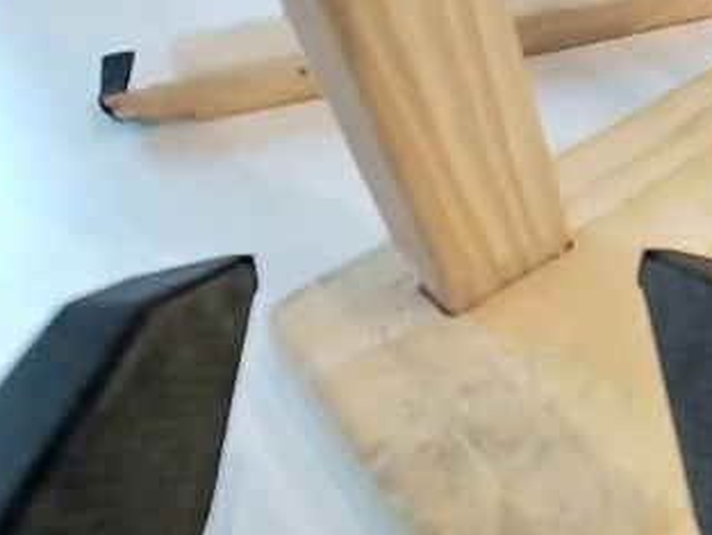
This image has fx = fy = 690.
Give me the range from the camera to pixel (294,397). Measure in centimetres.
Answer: It's about 15.7 cm away.
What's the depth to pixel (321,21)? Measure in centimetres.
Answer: Estimated at 11.9 cm.
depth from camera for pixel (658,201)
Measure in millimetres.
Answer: It's roughly 173 mm from the lens.
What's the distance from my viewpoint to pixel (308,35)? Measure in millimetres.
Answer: 127 mm.
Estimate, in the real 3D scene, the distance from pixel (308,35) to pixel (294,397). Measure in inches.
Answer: I get 3.1 in.
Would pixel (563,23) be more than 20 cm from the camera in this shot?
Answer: Yes.
